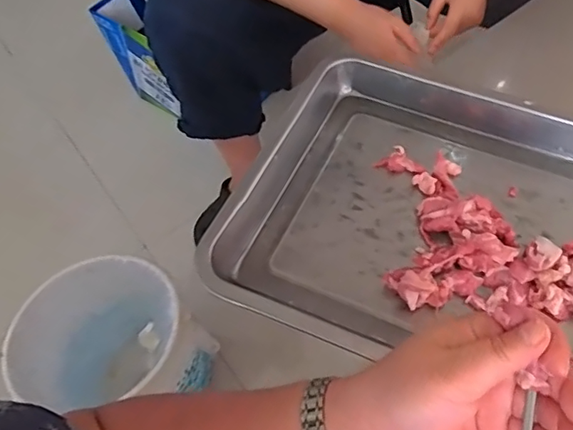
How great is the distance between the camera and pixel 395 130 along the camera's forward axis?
0.51 metres

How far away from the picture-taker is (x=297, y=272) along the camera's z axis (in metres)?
0.46

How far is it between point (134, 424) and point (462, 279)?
0.852 ft

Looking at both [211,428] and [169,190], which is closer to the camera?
[211,428]

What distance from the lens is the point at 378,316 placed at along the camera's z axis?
43.6 cm

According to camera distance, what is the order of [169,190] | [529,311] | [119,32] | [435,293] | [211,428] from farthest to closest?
[169,190], [119,32], [435,293], [211,428], [529,311]

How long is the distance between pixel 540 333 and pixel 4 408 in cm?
29.1

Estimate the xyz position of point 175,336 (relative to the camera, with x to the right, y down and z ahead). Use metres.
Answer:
(-0.147, 0.169, 0.769)

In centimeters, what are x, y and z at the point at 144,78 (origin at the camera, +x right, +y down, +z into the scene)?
(-32.1, -32.4, 127.7)

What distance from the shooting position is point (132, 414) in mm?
354

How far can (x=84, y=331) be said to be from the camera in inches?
36.08

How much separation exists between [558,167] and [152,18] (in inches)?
23.35

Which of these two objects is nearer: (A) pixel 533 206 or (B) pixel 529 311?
(B) pixel 529 311

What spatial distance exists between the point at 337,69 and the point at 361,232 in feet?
0.59

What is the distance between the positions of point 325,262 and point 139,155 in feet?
3.96

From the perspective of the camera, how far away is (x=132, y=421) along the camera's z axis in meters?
0.35

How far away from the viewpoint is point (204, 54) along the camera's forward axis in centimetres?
79.5

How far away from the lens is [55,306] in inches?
34.07

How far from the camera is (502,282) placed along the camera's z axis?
411mm

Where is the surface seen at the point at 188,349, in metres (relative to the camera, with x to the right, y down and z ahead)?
(-0.132, 0.193, 0.787)

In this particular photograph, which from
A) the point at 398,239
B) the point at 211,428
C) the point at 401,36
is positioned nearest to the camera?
the point at 211,428

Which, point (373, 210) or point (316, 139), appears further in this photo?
point (316, 139)

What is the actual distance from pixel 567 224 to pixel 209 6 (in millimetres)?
573
